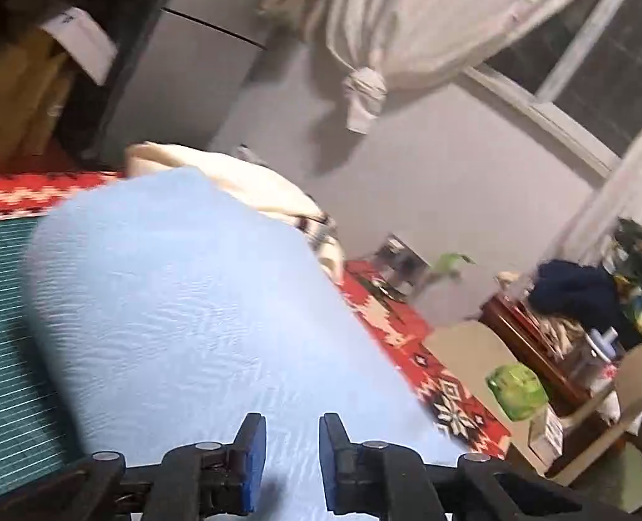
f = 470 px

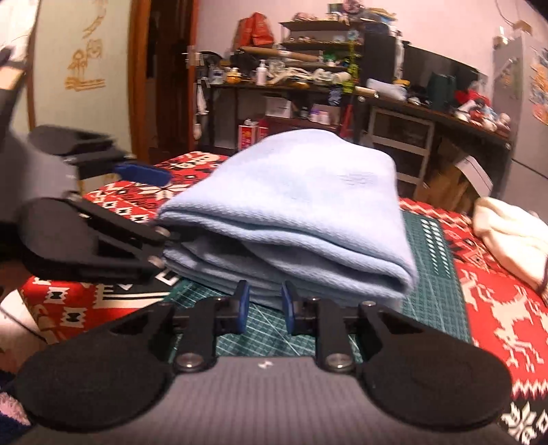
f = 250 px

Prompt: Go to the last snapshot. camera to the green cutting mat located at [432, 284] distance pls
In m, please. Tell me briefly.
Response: 0.250 m, roughly.

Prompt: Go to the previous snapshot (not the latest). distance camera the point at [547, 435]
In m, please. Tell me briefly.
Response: Approximately 0.702 m.

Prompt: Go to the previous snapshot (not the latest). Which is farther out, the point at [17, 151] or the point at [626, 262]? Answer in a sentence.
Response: The point at [17, 151] lies farther out.

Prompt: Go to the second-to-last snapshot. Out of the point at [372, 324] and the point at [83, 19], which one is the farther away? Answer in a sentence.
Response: The more distant is the point at [83, 19].

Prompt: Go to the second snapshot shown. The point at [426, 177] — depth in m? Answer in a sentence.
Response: I'd estimate 1.455 m.

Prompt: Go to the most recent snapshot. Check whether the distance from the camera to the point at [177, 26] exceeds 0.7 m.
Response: Yep

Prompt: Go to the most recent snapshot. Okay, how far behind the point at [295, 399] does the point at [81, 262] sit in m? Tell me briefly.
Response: About 0.056 m.

